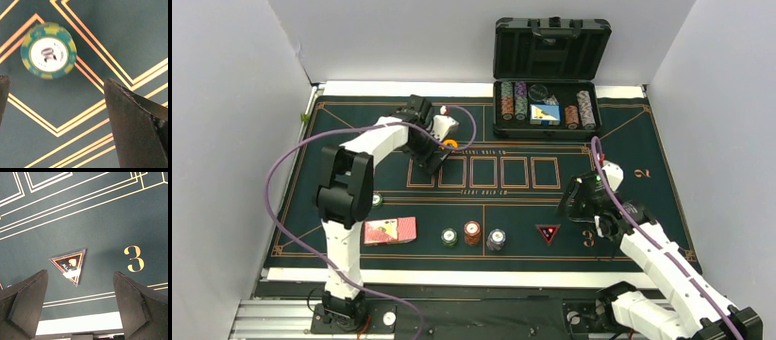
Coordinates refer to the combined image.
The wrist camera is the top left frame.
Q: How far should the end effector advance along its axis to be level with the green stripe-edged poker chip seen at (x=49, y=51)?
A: For the fingertips to be even with the green stripe-edged poker chip seen at (x=49, y=51), the arm must advance 0.005 meters.
